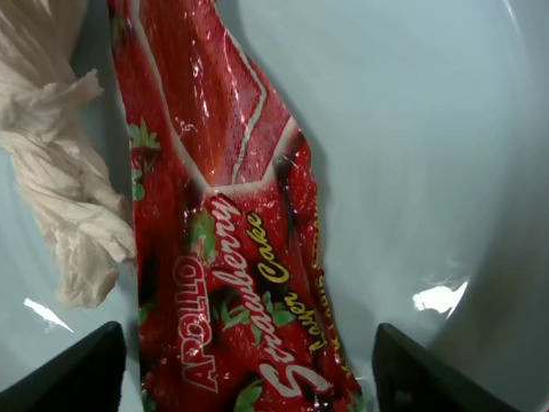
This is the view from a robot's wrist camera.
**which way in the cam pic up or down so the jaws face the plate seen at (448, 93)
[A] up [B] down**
A

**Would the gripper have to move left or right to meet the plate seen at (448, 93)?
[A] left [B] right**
B

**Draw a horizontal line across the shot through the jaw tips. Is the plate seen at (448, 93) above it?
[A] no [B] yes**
B

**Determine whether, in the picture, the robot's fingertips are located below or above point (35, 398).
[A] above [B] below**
A

